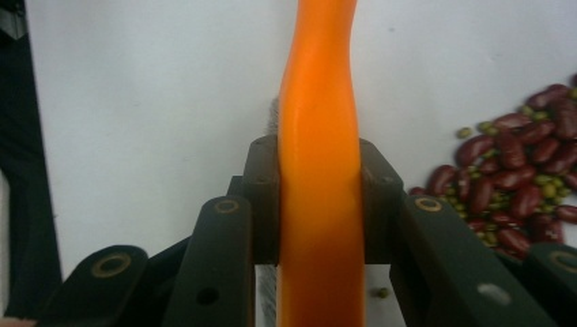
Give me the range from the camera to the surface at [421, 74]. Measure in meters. 0.136 meters.
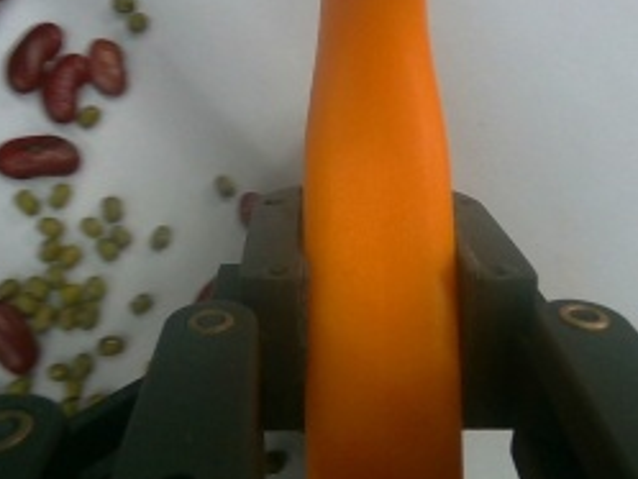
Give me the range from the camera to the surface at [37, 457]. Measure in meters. 0.053 meters.
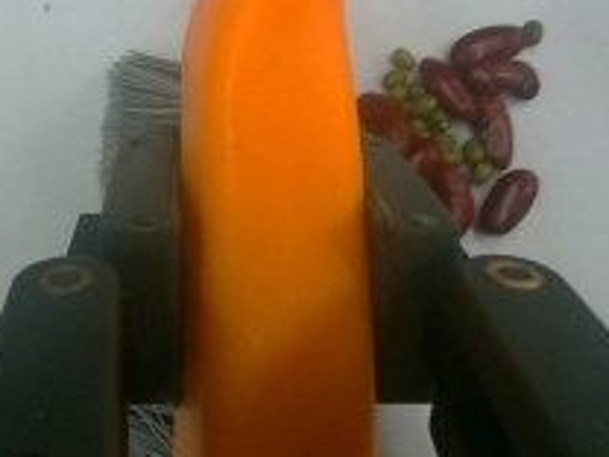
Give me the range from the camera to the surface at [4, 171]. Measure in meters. 0.136 meters.
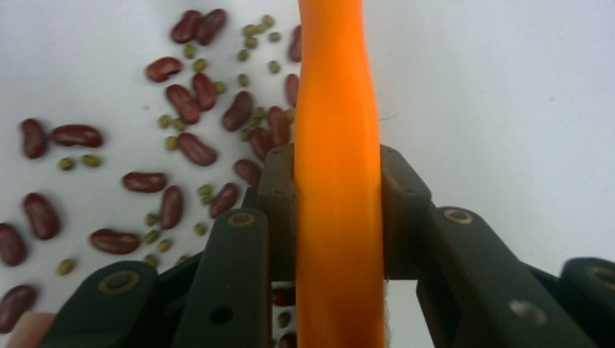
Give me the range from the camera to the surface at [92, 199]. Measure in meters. 0.114 meters.
